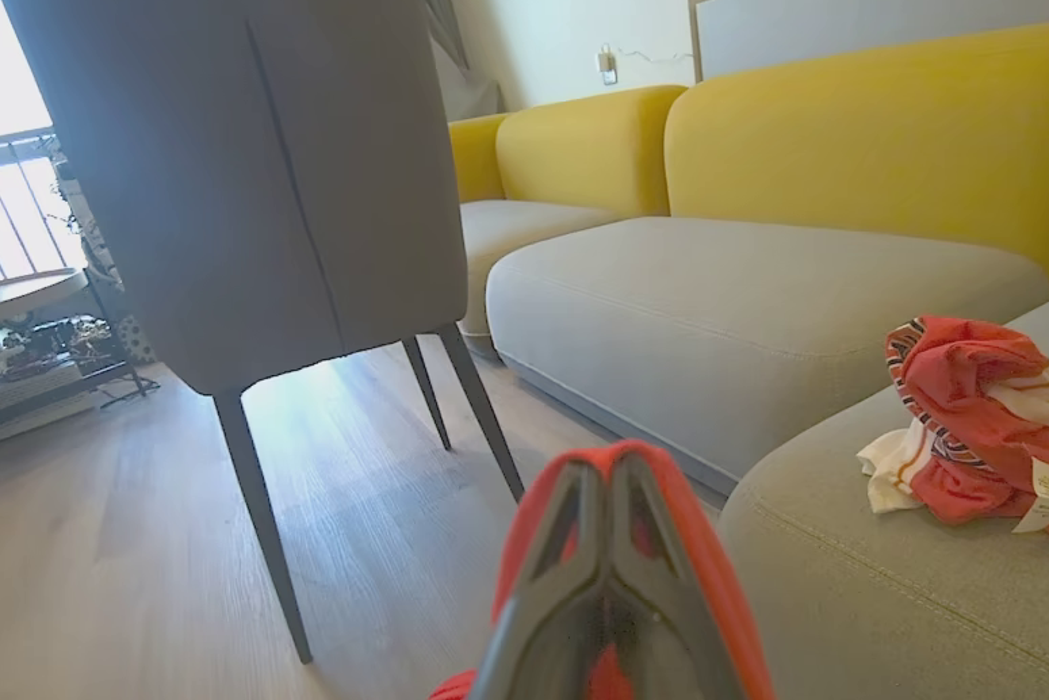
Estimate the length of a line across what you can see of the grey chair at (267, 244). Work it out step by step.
Physical size ≈ 38.4 cm
Endpoints: (132, 299), (454, 168)
Size in pixels = sqrt((454 - 132)^2 + (299 - 168)^2) = 348 px
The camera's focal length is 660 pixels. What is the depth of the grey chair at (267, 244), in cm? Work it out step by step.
Distance from the camera = focal length * physical size / size in pixels = 660 * 38.4 / 348 = 72.8 cm
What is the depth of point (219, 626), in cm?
104.3
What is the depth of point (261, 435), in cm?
172.7
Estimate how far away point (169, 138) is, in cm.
63.4
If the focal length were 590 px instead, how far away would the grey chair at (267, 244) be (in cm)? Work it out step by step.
Distance from the camera = focal length * physical size / size in pixels = 590 * 38.4 / 348 = 65.1 cm
